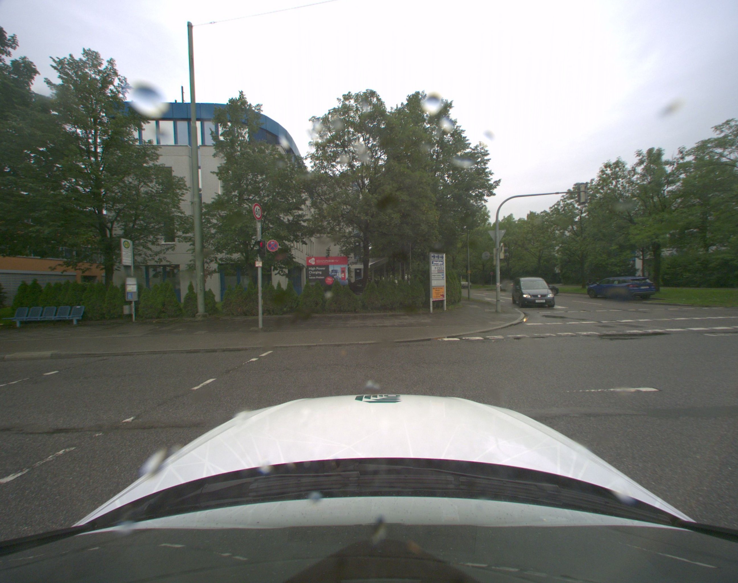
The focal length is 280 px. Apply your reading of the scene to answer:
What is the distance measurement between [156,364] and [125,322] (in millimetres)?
8461

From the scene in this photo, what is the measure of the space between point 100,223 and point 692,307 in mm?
29658

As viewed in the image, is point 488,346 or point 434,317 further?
point 434,317

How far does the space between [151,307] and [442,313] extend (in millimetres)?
13058

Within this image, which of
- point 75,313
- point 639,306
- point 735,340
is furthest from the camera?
point 639,306

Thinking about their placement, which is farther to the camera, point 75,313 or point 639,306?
point 639,306

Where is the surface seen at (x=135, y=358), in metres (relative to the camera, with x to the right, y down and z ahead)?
(-5.87, 1.67, 6.80)

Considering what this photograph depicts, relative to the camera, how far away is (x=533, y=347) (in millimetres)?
6514

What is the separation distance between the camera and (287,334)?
895 cm

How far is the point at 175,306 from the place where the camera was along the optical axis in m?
12.3

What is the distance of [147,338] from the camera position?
8934 millimetres

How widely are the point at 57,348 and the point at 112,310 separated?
506 centimetres

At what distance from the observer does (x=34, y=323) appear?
11923 millimetres

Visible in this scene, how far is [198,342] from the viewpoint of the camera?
320 inches

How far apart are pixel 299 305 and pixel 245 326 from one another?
9.60 ft

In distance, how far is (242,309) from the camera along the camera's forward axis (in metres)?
12.3

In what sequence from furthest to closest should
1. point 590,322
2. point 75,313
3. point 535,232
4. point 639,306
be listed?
point 535,232 > point 639,306 > point 75,313 > point 590,322

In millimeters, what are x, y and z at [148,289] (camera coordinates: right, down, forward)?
(-10051, 2, 12289)

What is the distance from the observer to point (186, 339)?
8624 millimetres

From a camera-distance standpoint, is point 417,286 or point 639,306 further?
point 639,306

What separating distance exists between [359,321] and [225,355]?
5212 mm

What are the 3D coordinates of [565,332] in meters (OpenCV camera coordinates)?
(5.78, 1.26, 8.33)

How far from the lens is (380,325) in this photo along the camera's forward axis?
10112mm
